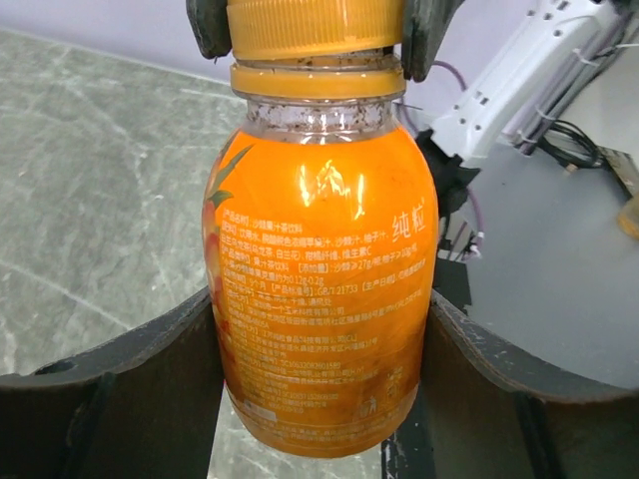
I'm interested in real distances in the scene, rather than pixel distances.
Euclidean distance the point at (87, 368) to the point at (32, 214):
49.9 cm.
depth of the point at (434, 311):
11.9 cm.
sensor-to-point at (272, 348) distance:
10.4 cm.
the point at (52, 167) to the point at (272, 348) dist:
54.2 cm.
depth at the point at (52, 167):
53.5 cm.
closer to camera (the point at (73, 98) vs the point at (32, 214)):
The point at (32, 214).
